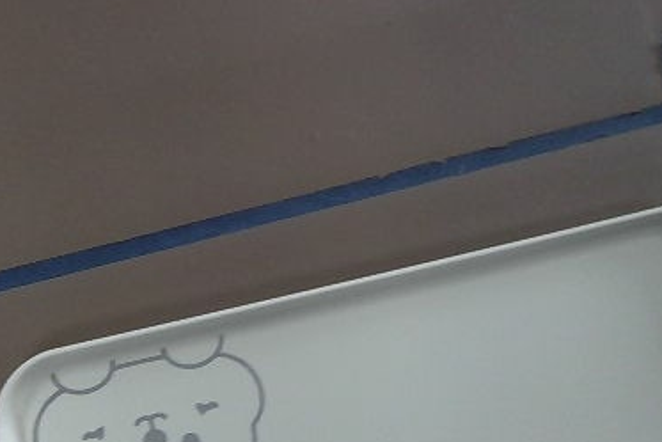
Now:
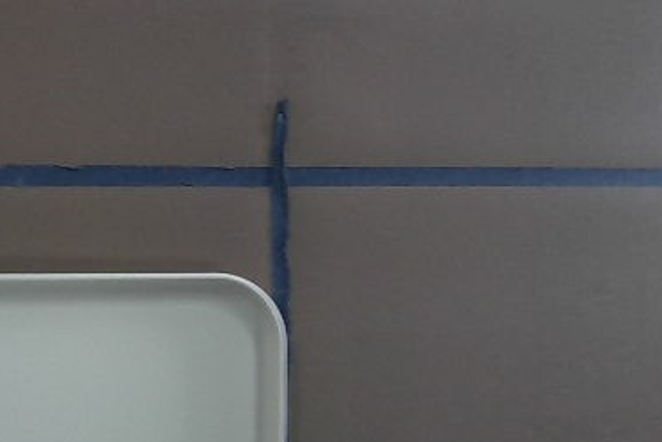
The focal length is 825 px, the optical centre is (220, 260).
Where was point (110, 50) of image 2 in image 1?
[506, 37]
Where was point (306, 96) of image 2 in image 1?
out of view
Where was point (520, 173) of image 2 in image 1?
out of view
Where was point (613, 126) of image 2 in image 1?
out of view
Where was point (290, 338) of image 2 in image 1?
out of view
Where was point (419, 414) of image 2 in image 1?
out of view
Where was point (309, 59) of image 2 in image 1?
out of view
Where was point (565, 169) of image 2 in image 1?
out of view
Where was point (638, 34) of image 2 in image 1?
out of view
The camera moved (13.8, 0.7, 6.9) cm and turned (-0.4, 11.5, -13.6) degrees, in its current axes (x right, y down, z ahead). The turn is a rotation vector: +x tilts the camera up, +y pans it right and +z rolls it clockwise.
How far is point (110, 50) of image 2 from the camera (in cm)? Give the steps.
Same point in image 1: (506, 37)
Lens distortion: small
Corrected for the turn = (506, 37) rotated by (0.4, -11.5, 13.6) degrees = (374, 94)
Disparity in x = 374 - 110 = 264 px
Pixels from centre = 374 - 220 = 154 px
Depth = (focal length × move right - pixels from centre × move ahead) / disparity = (825 × 13.8 - 154 × 6.9) / 264 = (11385 - 1062.6) / 264 = 10322.4 / 264 = 39.1 cm
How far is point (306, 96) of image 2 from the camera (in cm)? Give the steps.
Same point in image 1: out of view, so can't triangulate
Estimated depth ≈ 41.8 cm
